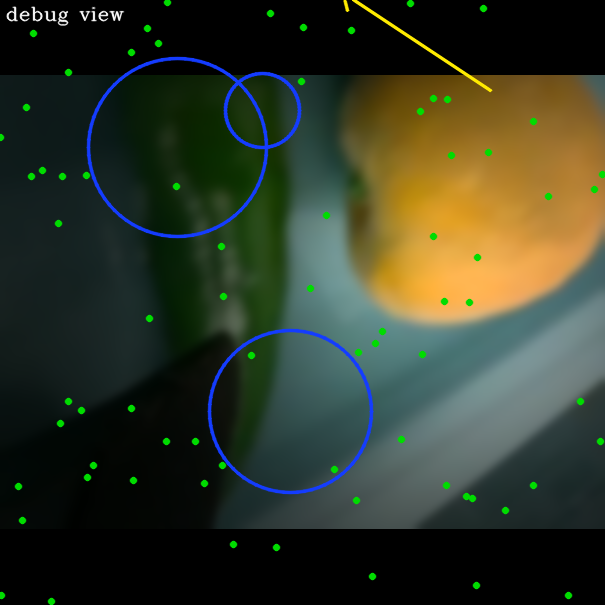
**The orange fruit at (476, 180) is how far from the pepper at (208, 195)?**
About 5.1 centimeters apart.

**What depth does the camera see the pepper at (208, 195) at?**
Its depth is about 15.3 centimeters.

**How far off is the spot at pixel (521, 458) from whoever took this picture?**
It's roughly 26.0 centimeters from the lens.

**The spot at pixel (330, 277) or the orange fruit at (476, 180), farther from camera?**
My answer is the spot at pixel (330, 277).

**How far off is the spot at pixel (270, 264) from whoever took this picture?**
Close to 16.9 centimeters.

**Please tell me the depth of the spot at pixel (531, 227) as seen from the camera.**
Around 15.9 centimeters.

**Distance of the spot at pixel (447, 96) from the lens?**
Looks like 15.7 centimeters.

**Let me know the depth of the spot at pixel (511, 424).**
The depth is 27.6 centimeters.

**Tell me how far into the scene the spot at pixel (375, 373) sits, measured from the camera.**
Its depth is about 25.1 centimeters.

